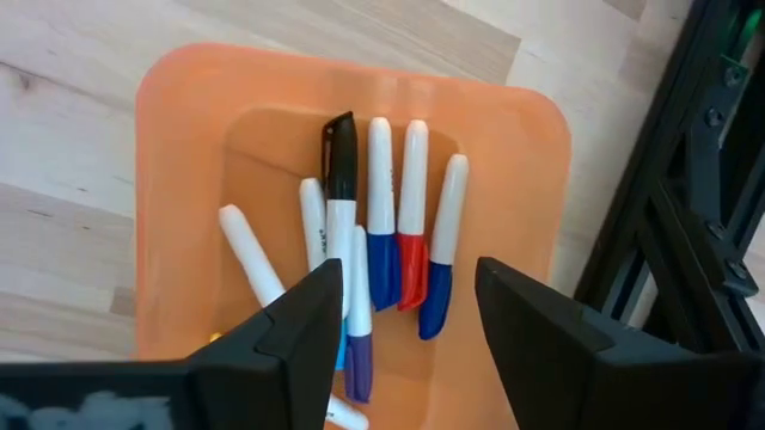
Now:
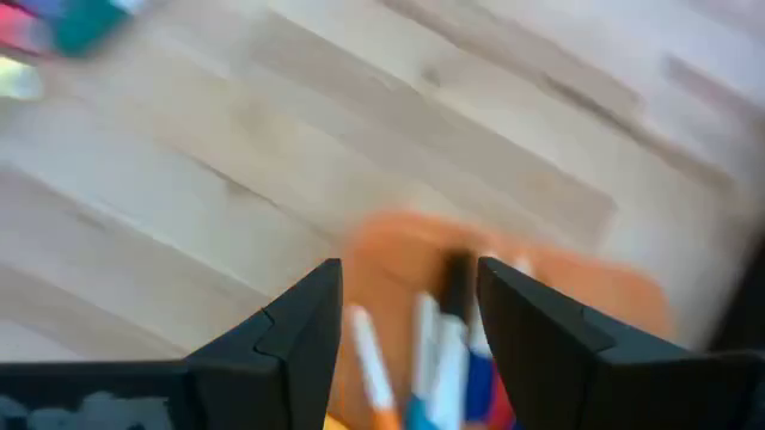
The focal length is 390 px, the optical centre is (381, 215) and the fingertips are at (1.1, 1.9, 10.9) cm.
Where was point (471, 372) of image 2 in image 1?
[371, 255]
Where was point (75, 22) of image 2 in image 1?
out of view
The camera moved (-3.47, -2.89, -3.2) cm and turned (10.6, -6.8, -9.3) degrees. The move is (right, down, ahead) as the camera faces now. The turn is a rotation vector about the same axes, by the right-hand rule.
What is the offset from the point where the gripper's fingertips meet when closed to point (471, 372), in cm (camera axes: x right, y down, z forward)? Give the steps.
Same point in image 1: (371, 255)
Lens distortion: small
Corrected for the turn = (371, 255) rotated by (-10.6, 6.8, 9.3) degrees = (405, 332)
Disparity in x = 405 − 471 = -66 px
Pixels from centre = 405 − 381 = 24 px
Depth = (focal length × move right − pixels from centre × move ahead) ÷ disparity = (390 × (-3.47) − 24 × (-3.2)) ÷ (-66) = (-1353.3 − (-76.8)) ÷ (-66) = -1276.5 ÷ (-66) = 19.3 cm
Right of the camera = (x − centre x) × depth ÷ focal length = (471 − 381) × 19.3 ÷ 390 = 4.5 cm
Down from the camera = (y − centre y) × depth ÷ focal length = (372 − 215) × 19.3 ÷ 390 = 7.8 cm
From the fingertips = (right, down, depth) − fingertips = (4.5, 7.8, 19.3) − (1.1, 1.9, 10.9) = (3.4, 5.9, 8.4) cm
Between the fingers? no
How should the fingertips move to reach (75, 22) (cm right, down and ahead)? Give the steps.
Same point in image 1: out of view, so can't triangulate
Estimated depth ≈ 18.6 cm
Right of the camera ≈ -14.8 cm
Down from the camera ≈ -9.4 cm
From the fingertips = (right, down, depth) − fingertips = (-14.8, -9.4, 18.6) − (1.1, 1.9, 10.9) = (-15.9, -11.3, 7.7) cm
Between the fingers? no
